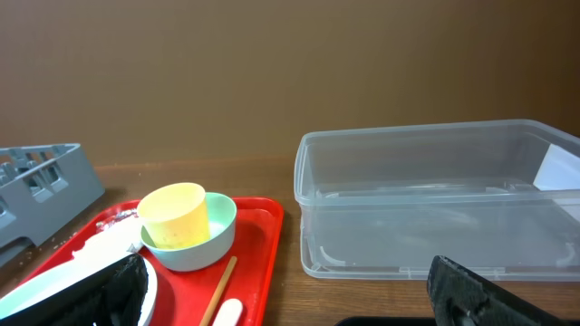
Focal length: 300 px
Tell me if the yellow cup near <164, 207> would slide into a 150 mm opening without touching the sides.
Yes

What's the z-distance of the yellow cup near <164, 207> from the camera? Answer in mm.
About 338 mm

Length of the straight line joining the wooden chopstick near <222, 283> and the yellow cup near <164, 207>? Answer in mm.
About 109 mm

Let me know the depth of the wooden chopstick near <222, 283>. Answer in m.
About 0.321 m

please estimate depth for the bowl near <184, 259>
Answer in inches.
About 12.8 in

